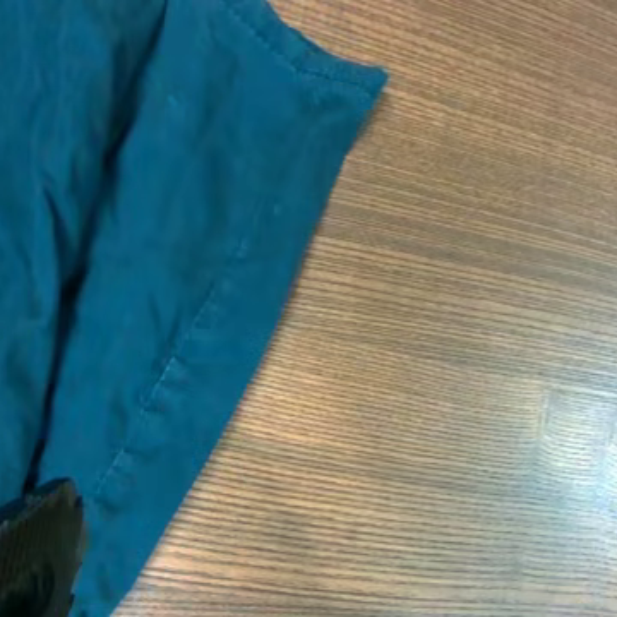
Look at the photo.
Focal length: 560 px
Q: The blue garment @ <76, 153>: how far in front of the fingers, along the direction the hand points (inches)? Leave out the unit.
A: 4.3
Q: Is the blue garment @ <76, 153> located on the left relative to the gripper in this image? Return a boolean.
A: true
